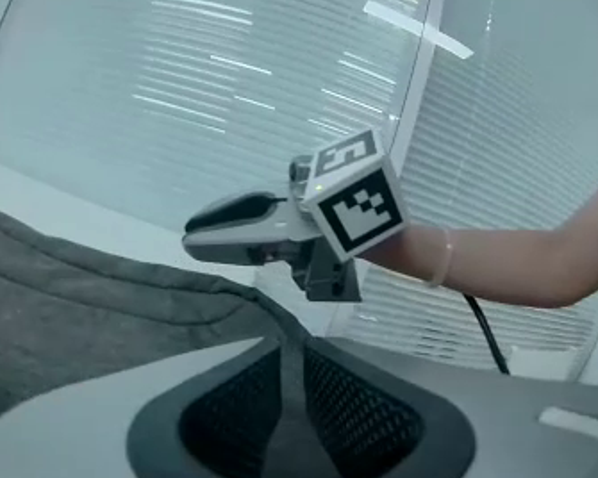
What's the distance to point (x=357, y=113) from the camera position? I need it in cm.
50.9
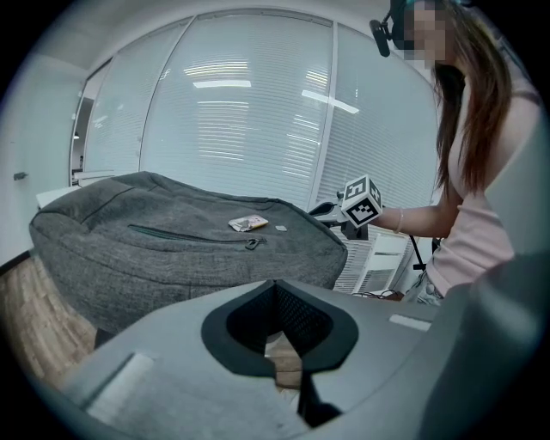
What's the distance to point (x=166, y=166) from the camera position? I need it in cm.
59.4
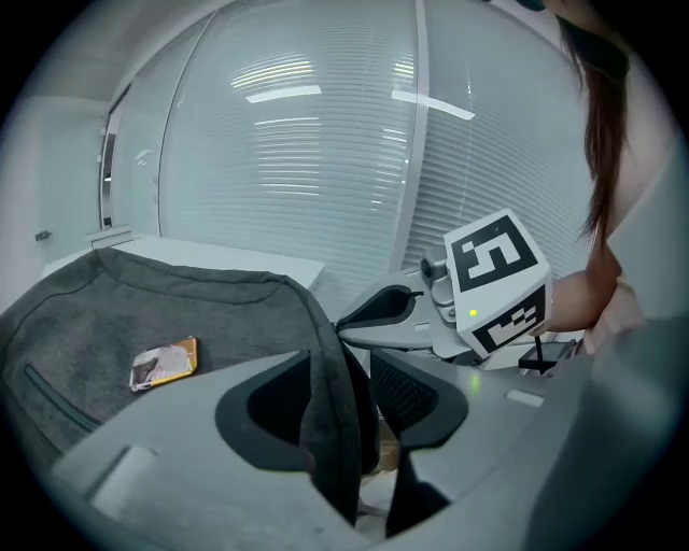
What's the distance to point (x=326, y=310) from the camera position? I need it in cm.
58.2
